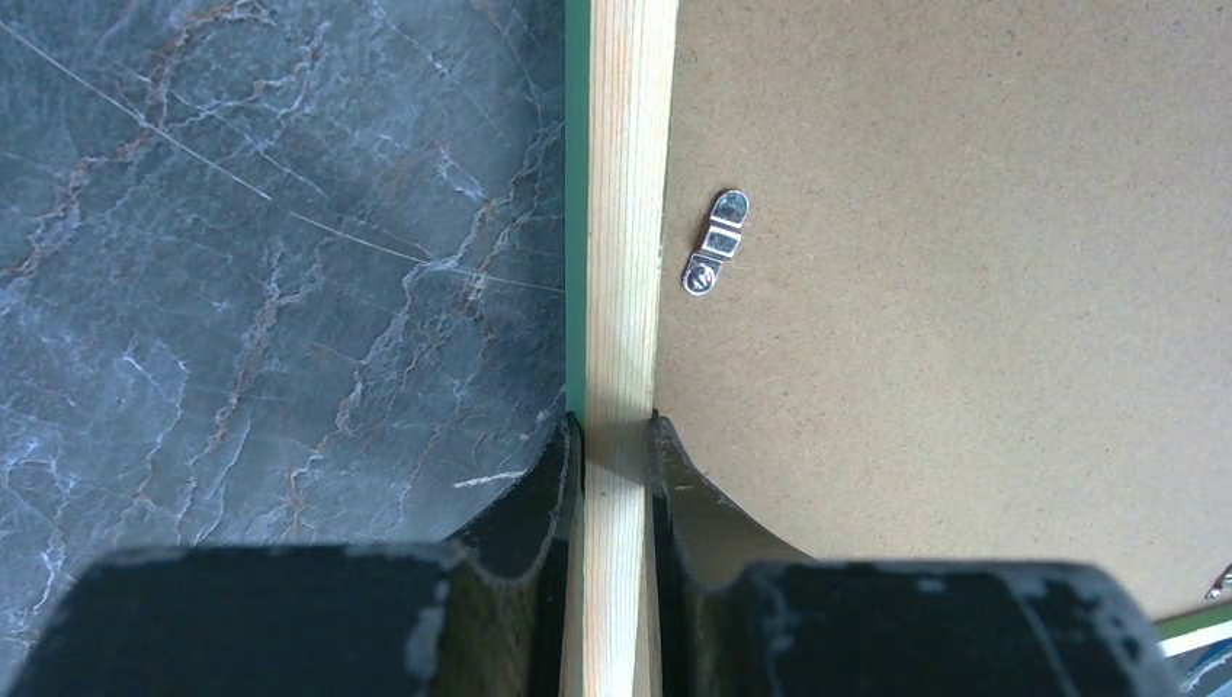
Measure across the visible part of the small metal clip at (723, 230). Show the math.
Real size ~ 2.3 cm
Endpoints: (694, 294), (741, 192)
Size in the image = sqrt((741 - 694)**2 + (294 - 192)**2) = 112 px
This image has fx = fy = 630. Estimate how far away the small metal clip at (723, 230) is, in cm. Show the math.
Depth = focal length * real size / size in the image = 630 * 2.3 / 112 = 12.9 cm
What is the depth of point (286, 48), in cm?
10.5
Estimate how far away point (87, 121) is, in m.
0.101
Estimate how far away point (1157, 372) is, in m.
0.198
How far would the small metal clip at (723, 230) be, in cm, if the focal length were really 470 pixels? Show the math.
Depth = focal length * real size / size in the image = 470 * 2.3 / 112 = 9.7 cm
